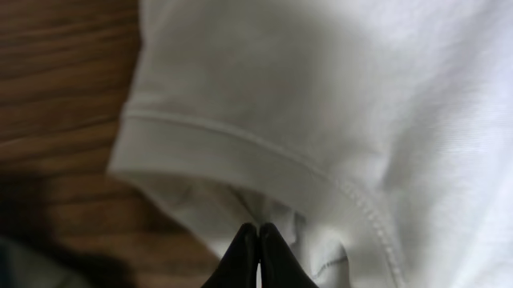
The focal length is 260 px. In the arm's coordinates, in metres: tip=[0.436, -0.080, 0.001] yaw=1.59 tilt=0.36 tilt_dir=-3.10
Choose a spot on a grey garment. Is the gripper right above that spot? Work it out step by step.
Grey garment: pixel (29, 271)
Where the gripper would land: (256, 227)
Offset right in the picture ≈ -0.083 m
Offset up in the picture ≈ -0.013 m
Picture right, in the arm's axes = (cos(yaw), sin(yaw)) = (cos(1.59), sin(1.59)) = (-0.019, 1.000)
Picture up, in the arm's axes = (-sin(yaw), cos(yaw)) = (-1.000, -0.019)
Move = offset right × picture right + offset up × picture up = -0.083 × (-0.019, 1.000) + (-0.013) × (-1.000, -0.019) = (0.015, -0.083) m
Target = tip + move = (0.436, -0.080) + (0.015, -0.083) = (0.451, -0.163) m
Distance to move = √(0.015² + (-0.083)²) = 0.084 m
Lined up (within 0.02 m)? 0.084 ≥ 0.02, so no
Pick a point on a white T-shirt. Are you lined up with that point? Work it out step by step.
White T-shirt: pixel (329, 103)
Where the gripper would land: (256, 227)
Offset right in the picture ≈ 0.027 m
Offset up in the picture ≈ 0.048 m
Picture right, in the arm's axes = (cos(yaw), sin(yaw)) = (cos(1.59), sin(1.59)) = (-0.019, 1.000)
Picture up, in the arm's axes = (-sin(yaw), cos(yaw)) = (-1.000, -0.019)
Move = offset right × picture right + offset up × picture up = 0.027 × (-0.019, 1.000) + 0.048 × (-1.000, -0.019) = (-0.049, 0.026) m
Target = tip + move = (0.436, -0.080) + (-0.049, 0.026) = (0.387, -0.054) m
Distance to move = √((-0.049)² + 0.026²) = 0.055 m
Lined up (within 0.02 m)? 0.055 ≥ 0.02, so no
